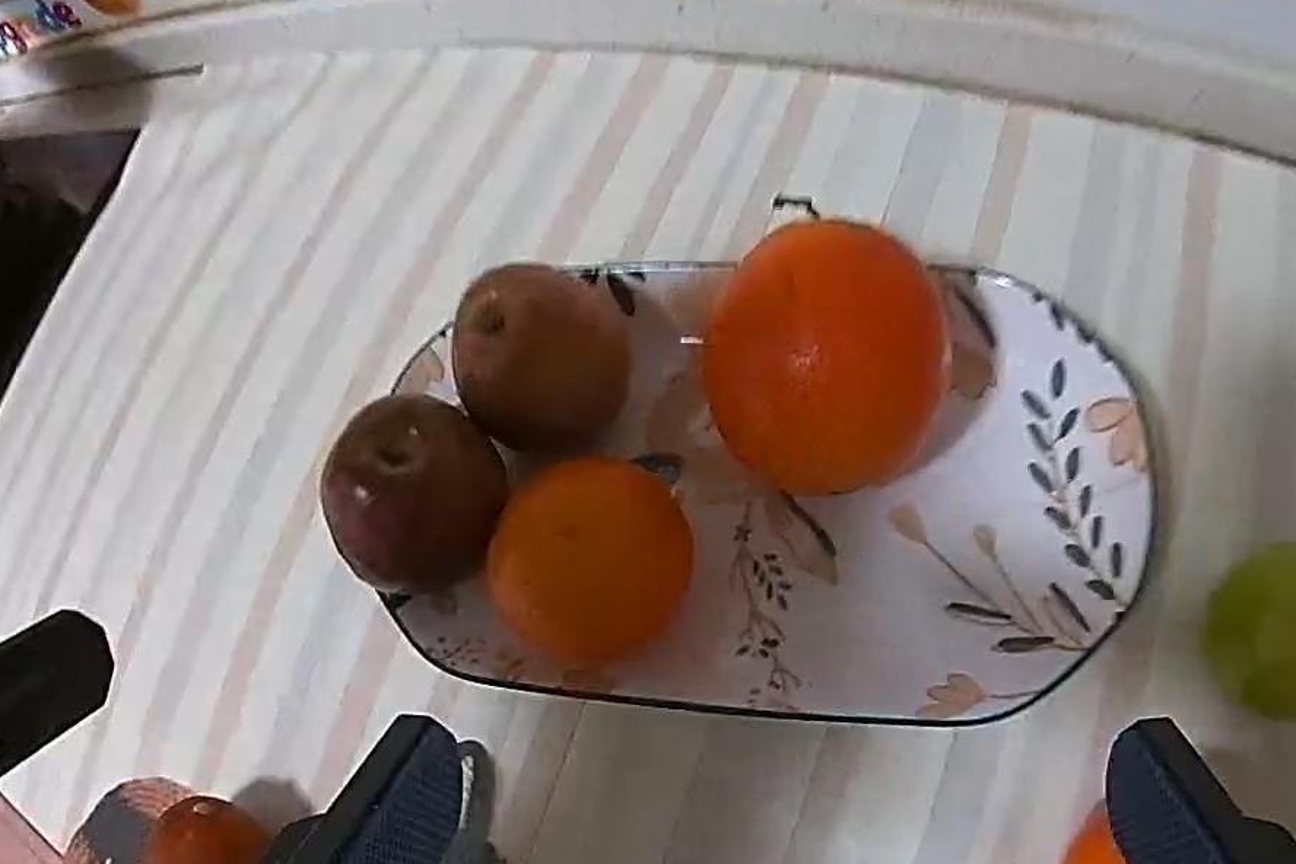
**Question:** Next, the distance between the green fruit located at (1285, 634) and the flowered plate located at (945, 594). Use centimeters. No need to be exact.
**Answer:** 11 cm

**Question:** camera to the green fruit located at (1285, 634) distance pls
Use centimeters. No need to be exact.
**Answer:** 23 cm

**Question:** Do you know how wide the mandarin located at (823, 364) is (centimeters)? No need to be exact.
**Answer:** 7 cm

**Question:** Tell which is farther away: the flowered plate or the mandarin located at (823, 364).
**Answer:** The flowered plate

